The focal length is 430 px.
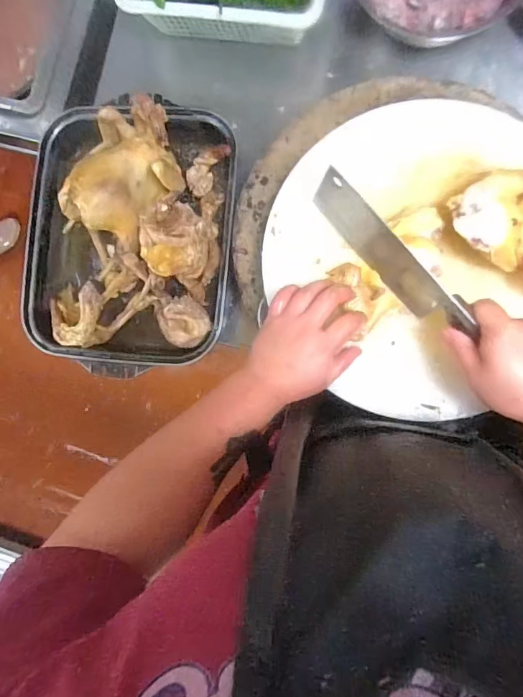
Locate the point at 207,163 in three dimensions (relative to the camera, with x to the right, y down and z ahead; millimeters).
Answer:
(-77, -267, 627)

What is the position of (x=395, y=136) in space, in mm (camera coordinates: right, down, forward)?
(159, -251, 515)

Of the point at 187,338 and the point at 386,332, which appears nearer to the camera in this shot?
the point at 386,332

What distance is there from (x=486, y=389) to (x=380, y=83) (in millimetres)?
413

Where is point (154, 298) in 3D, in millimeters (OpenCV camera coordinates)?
(-152, -70, 613)

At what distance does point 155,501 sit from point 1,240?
1445 millimetres

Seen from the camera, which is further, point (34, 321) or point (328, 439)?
point (34, 321)

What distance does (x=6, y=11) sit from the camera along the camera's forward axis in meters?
1.007

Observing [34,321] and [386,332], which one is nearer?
[386,332]

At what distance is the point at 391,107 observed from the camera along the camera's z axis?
520 mm

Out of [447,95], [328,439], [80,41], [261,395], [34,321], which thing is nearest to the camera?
[328,439]

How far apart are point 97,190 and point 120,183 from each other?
0.102 feet

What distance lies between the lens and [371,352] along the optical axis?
496 millimetres

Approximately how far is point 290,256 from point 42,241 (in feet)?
1.247

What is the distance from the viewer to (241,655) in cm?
17.5

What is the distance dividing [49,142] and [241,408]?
503 mm

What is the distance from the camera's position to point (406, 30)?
58.5 cm

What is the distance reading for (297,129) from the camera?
575 millimetres

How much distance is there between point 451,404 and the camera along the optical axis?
0.487 m

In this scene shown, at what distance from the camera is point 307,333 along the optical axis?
0.442 metres

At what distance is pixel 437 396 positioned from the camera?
490mm

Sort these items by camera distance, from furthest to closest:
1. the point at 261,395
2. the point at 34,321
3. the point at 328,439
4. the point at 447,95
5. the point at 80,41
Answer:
the point at 80,41 → the point at 34,321 → the point at 447,95 → the point at 261,395 → the point at 328,439

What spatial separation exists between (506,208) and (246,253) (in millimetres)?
298
